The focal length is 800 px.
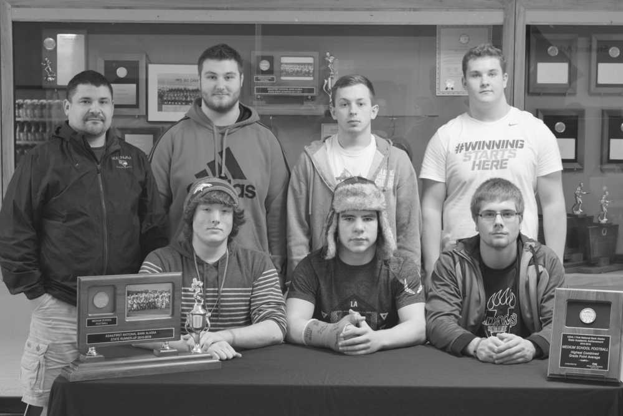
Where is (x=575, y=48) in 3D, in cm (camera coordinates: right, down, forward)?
(158, -95, 479)

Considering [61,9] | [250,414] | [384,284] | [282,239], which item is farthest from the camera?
[61,9]

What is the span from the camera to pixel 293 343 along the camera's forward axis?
117 inches

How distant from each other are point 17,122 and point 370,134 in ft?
7.52

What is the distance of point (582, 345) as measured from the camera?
2473mm

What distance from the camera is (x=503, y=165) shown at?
355 centimetres

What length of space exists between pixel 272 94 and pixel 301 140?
0.32 metres

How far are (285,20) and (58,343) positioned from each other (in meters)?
2.42

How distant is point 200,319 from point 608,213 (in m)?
3.14

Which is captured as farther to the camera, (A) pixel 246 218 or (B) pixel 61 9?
(B) pixel 61 9

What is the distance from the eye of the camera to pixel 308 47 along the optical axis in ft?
15.8

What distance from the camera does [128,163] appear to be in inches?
130

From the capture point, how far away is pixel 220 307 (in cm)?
298

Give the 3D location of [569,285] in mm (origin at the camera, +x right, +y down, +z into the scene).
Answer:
(1549, 467, 4805)

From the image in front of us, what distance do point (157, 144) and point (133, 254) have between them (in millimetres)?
602

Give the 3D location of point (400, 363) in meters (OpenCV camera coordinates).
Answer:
(0.29, 0.51, 2.63)

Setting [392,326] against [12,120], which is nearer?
[392,326]

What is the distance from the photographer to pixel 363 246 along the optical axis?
3.01 m

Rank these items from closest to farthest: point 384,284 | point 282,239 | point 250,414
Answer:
point 250,414, point 384,284, point 282,239

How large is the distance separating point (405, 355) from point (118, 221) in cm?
127

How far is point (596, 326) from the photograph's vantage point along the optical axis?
2477mm

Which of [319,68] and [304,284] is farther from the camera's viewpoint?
[319,68]

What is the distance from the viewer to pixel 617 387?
2389 mm
